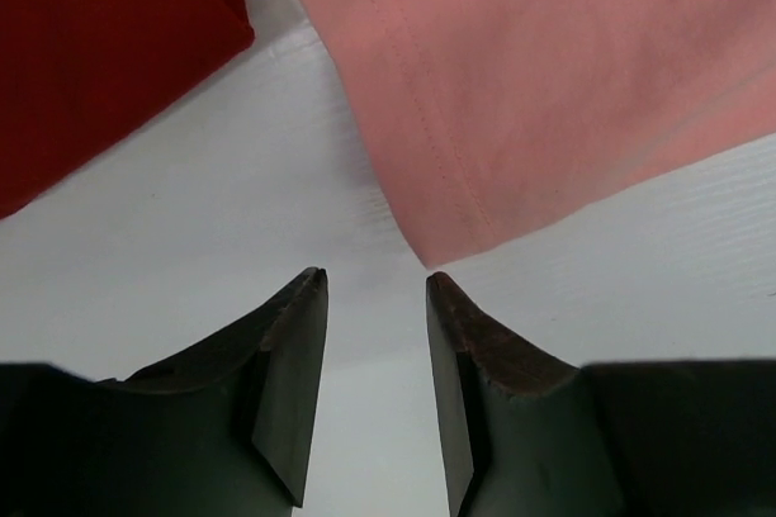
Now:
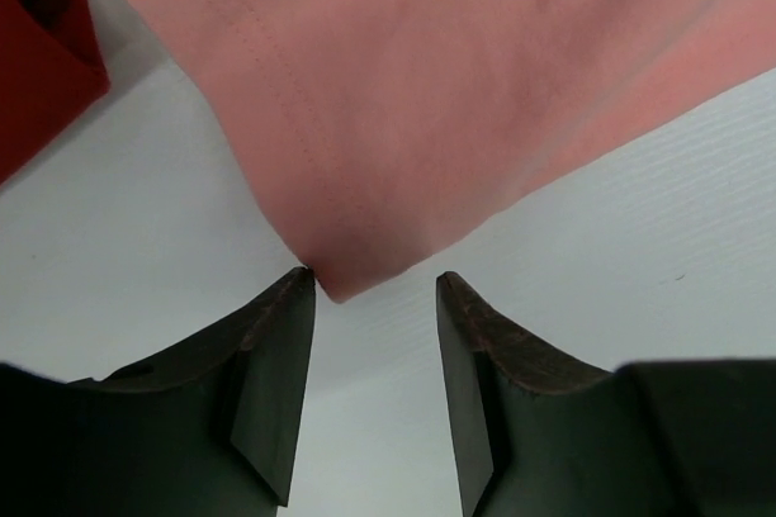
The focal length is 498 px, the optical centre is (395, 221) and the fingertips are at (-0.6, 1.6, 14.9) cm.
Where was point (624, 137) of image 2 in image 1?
[739, 138]
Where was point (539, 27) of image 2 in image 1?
[668, 17]
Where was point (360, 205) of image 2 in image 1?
[468, 177]
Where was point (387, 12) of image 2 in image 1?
out of view
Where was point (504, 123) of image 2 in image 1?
[616, 109]
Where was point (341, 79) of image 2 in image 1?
[461, 52]
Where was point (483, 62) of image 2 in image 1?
[607, 48]
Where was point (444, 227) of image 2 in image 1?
[544, 208]
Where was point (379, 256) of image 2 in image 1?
[478, 228]
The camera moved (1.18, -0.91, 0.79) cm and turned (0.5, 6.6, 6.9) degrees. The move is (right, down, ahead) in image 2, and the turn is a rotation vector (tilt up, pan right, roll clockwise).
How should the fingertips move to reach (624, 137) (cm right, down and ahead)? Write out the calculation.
Match in image 1: (739, 138)
Lens distortion: small, but the shift is too small to rely on once the turn is undone
Estimated depth: about 15.3 cm
Right of the camera = (x - centre x) * depth / focal length = (624 - 395) * 15.3 / 498 = 7.0 cm
Down from the camera = (y - centre y) * depth / focal length = (137 - 221) * 15.3 / 498 = -2.6 cm
From the fingertips = (right, down, depth) - fingertips = (7.0, -2.6, 15.3) - (-0.6, 1.6, 14.9) = (7.6, -4.2, 0.4) cm
Between the fingers? no
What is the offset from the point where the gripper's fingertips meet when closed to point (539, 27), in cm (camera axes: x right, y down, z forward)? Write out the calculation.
Match in image 1: (668, 17)
Lens distortion: small
With the camera's turn undone = (668, 17) rotated by (-0.5, -6.6, -6.9) degrees = (573, 6)
Shift in x = 573 - 539 = 34 px
Pixels from centre = 573 - 395 = 178 px
Depth = (focal length * move right - pixels from centre * move ahead) / shift = (498 * 1.18 - 178 * 0.79) / 34 = (587.64 - 140.62) / 34 = 447.02 / 34 = 13.1 cm
Right of the camera = (x - centre x) * depth / focal length = (539 - 395) * 13.1 / 498 = 3.8 cm
Down from the camera = (y - centre y) * depth / focal length = (27 - 221) * 13.1 / 498 = -5.1 cm
From the fingertips = (right, down, depth) - fingertips = (3.8, -5.1, 13.1) - (-0.6, 1.6, 14.9) = (4.4, -6.7, -1.8) cm
Between the fingers? no
